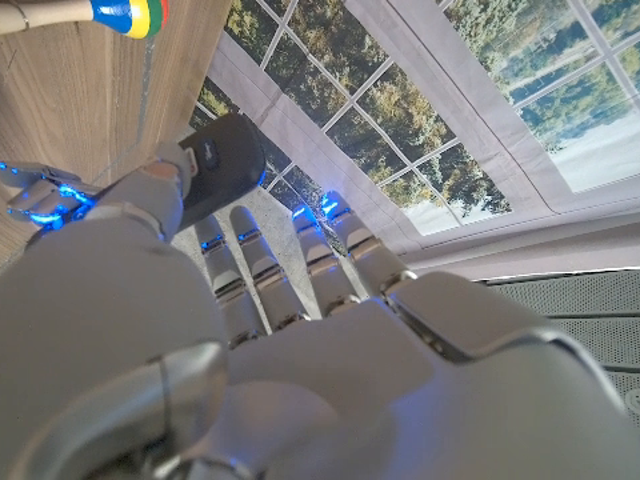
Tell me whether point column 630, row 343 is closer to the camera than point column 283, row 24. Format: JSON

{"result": false}

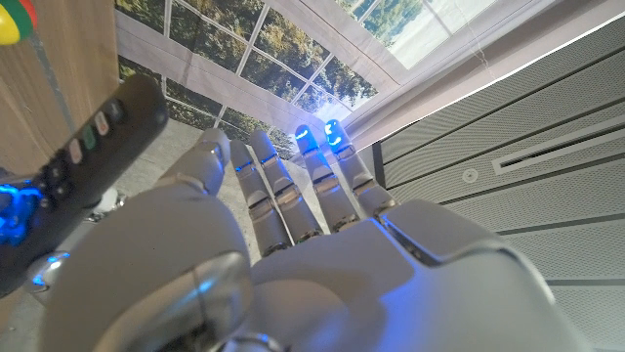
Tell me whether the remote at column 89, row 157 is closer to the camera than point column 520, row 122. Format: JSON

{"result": true}

